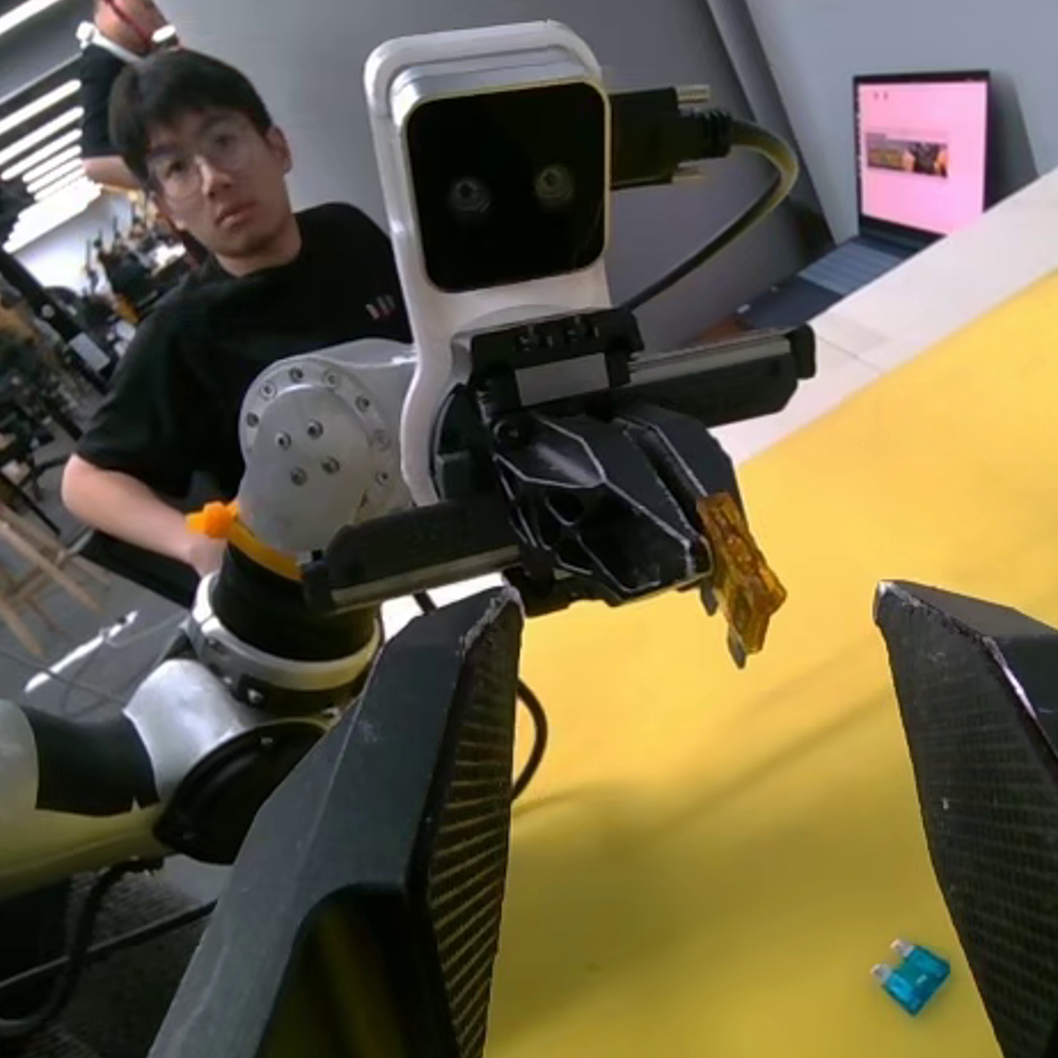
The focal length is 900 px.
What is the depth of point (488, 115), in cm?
16.4
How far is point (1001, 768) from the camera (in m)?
0.073
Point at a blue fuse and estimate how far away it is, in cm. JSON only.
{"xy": [912, 983], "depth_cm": 25.8}
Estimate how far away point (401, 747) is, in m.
0.068
